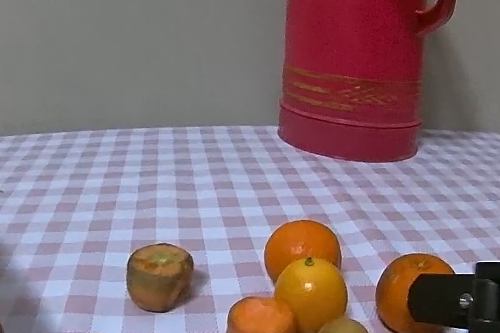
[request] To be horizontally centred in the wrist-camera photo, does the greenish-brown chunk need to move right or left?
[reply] right
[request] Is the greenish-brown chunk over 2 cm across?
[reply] Yes
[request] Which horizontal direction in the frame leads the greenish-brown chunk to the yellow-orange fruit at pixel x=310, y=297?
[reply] right
